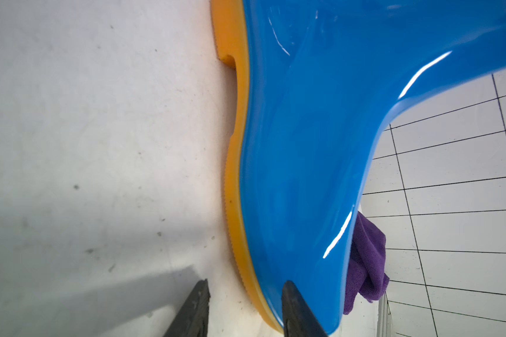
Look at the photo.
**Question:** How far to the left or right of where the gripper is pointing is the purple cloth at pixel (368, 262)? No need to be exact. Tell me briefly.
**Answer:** Estimate: 16cm right.

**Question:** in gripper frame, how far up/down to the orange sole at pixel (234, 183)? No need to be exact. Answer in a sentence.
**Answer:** Go 4cm up.

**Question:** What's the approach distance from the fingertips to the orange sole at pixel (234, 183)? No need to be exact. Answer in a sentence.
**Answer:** That'd be 3cm.

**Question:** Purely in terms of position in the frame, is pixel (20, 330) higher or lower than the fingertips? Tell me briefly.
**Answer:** In the frame, pixel (20, 330) appears lower than the fingertips.

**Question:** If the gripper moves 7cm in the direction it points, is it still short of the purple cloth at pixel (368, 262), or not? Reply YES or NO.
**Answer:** YES.

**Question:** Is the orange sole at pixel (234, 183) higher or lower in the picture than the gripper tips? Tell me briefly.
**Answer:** The orange sole at pixel (234, 183) is higher in the picture.

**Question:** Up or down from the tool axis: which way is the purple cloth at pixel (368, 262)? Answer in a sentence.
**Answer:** Shift down.

